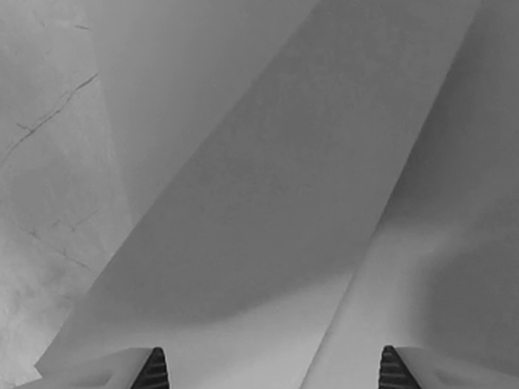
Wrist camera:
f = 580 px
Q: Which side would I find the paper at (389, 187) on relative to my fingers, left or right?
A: right
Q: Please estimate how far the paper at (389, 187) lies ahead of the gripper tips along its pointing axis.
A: 0.5 inches
